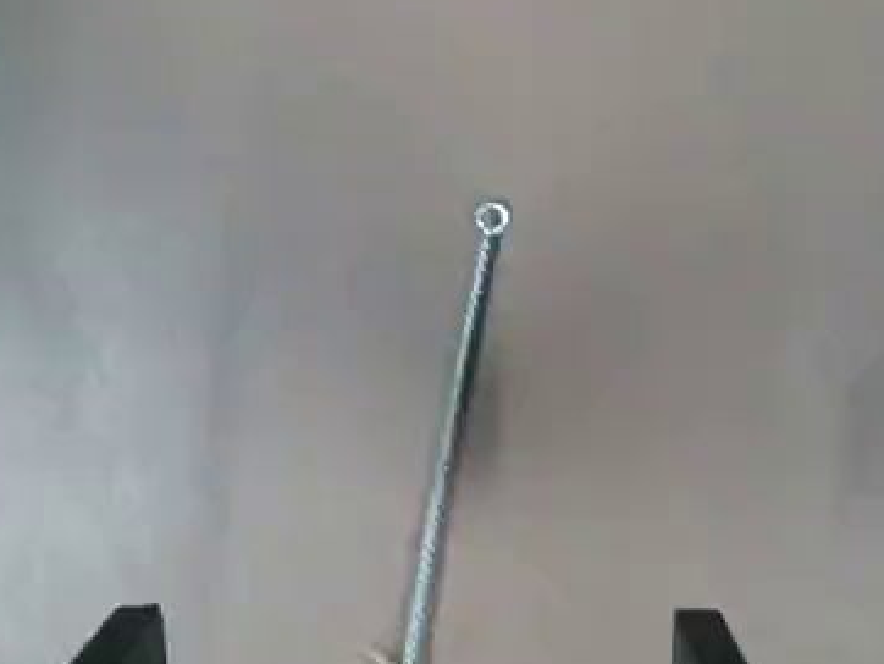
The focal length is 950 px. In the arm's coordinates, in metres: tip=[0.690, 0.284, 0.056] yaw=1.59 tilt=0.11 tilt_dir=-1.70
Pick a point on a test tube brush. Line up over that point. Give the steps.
Test tube brush: at (450, 413)
Going straight down, the gripper lands at: (461, 527)
Offset right in the image ≈ -0.002 m
Offset up in the image ≈ 0.025 m
Image right, in the arm's axes = (cos(yaw), sin(yaw)) = (cos(1.59), sin(1.59)) = (-0.019, 1.000)
Image up, in the arm's axes = (-sin(yaw), cos(yaw)) = (-1.000, -0.019)
Move = offset right · image right + offset up · image up = -0.002 · (-0.019, 1.000) + 0.025 · (-1.000, -0.019) = (-0.025, -0.002) m
Goal = tip + move = (0.690, 0.284) + (-0.025, -0.002) = (0.665, 0.282) m
Length of the move = √((-0.025)² + (-0.002)²) = 0.025 m
Lined up before moving (within 0.02 m)? 0.025 ≥ 0.02, so no
